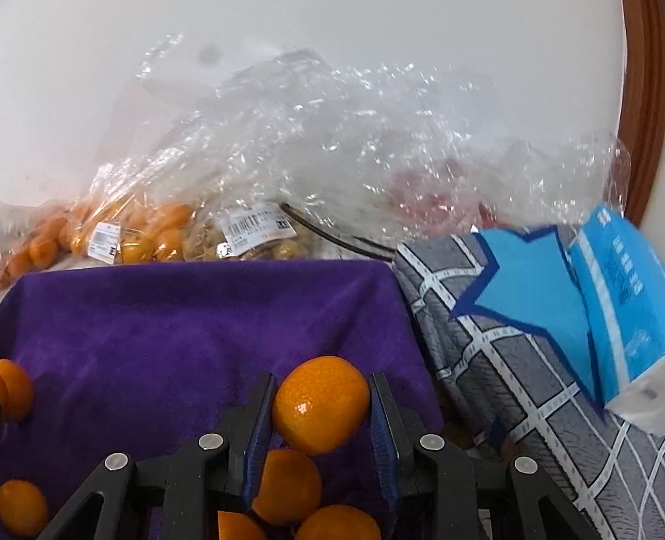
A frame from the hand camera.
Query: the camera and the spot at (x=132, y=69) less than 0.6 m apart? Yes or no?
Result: yes
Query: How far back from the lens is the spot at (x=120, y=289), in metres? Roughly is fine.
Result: 0.19 m
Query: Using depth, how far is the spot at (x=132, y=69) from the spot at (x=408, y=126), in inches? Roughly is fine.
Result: 12 in
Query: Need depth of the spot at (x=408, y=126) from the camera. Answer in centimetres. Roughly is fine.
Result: 28 cm
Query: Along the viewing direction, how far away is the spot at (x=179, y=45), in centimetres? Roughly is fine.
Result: 24 cm
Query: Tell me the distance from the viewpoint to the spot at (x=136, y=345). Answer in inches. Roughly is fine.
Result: 7 in
